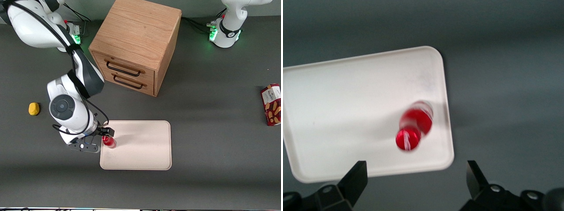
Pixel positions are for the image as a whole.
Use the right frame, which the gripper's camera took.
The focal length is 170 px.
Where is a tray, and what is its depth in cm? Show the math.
Pixel: (348, 101)
Edge pixels: (358, 56), (372, 176)
Apparent span = sqrt((372 - 358)**2 + (176 - 56)**2) = 121 px
Physical span ~ 27.0 cm
Distance from the camera = focal length * physical span / apparent span = 170 * 27.0 / 121 = 37.9 cm
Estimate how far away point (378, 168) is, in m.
0.39
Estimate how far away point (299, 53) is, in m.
0.36
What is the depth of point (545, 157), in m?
0.37
